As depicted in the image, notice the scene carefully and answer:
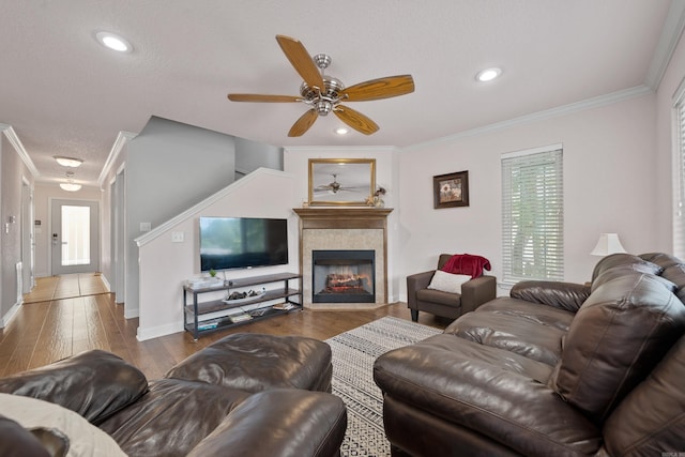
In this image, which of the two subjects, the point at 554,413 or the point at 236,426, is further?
the point at 554,413

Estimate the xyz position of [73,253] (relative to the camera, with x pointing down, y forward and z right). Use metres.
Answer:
(0.66, 7.55, -7.18)

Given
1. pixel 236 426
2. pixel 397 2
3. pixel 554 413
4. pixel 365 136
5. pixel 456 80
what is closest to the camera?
pixel 236 426

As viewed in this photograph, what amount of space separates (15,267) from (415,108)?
5936 millimetres

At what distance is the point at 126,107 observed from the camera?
2.90m

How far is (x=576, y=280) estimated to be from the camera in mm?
3016

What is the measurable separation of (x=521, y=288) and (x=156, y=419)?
273 centimetres

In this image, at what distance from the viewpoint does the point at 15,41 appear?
1.88 meters

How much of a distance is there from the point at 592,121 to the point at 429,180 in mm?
1880

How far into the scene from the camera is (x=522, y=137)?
337cm

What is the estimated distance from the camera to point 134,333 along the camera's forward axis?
315 centimetres

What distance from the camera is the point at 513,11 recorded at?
66.4 inches

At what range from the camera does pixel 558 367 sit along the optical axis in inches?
39.8

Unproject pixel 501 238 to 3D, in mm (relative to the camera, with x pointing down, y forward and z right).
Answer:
(121, 3541, 1989)

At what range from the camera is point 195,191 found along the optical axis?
4.20m

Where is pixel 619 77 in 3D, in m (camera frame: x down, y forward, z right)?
(-1.31, 2.46, 2.40)

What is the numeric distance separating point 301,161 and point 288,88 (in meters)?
1.85

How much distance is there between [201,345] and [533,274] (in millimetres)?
3733

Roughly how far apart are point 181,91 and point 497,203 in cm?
370

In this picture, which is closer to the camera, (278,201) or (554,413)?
(554,413)

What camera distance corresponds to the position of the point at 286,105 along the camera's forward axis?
2.94 m

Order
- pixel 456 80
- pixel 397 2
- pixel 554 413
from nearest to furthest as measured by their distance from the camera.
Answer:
pixel 554 413
pixel 397 2
pixel 456 80

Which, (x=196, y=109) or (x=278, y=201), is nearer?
(x=196, y=109)
